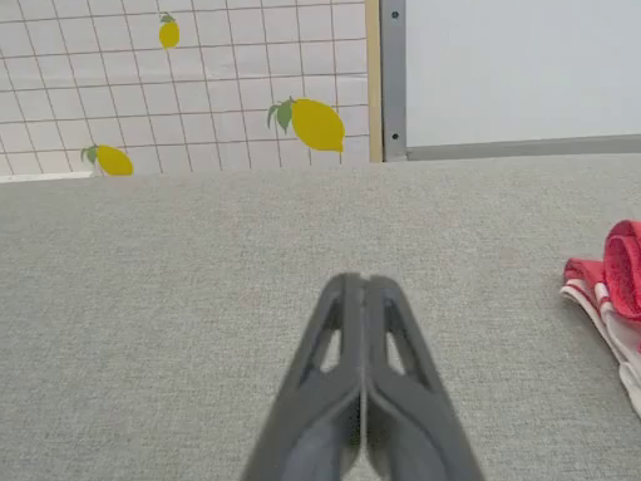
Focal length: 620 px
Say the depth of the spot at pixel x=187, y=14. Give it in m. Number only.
0.888
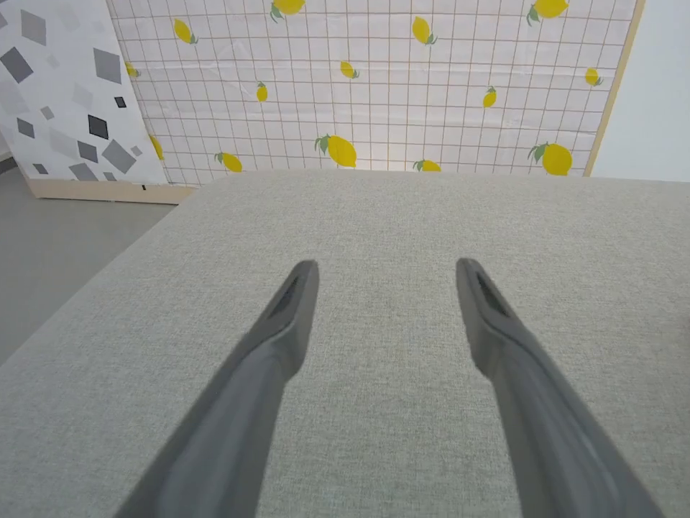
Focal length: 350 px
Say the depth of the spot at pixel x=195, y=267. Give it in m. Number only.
0.338
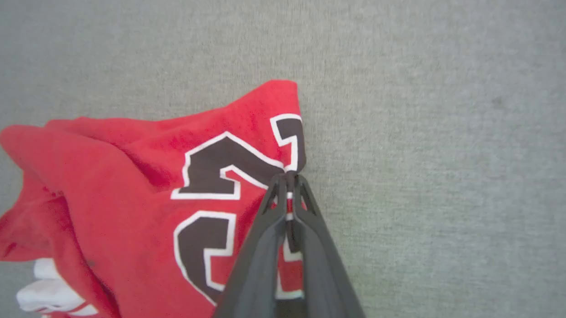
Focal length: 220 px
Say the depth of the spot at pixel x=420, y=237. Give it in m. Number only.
0.117
